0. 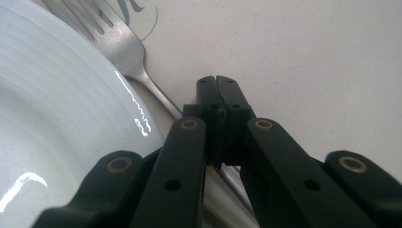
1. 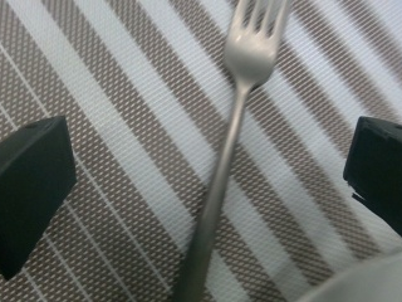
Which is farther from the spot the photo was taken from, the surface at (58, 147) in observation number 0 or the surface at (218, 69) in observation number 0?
the surface at (218, 69) in observation number 0
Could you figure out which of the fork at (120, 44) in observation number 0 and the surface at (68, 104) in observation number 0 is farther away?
the fork at (120, 44) in observation number 0
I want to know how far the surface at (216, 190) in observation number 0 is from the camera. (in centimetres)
10.8 cm
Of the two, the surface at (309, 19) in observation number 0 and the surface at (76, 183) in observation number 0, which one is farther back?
the surface at (309, 19) in observation number 0
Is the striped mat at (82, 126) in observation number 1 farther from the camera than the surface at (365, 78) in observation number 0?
no
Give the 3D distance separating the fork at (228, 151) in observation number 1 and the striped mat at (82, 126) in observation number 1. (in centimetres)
5.8 cm
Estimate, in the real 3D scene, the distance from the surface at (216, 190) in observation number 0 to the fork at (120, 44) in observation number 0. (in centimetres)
9.0 cm
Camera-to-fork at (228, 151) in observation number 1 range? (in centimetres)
11.0 cm
